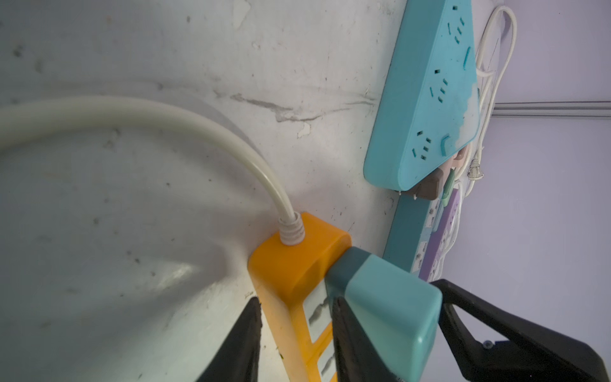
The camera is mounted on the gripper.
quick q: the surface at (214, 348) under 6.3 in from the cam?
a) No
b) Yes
b
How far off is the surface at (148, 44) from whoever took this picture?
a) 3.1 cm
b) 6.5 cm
b
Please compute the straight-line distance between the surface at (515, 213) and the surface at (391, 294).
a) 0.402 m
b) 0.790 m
b
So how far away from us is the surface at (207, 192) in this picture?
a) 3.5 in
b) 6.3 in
a
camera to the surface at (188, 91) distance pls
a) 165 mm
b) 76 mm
b
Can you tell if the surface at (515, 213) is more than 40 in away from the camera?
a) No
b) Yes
a
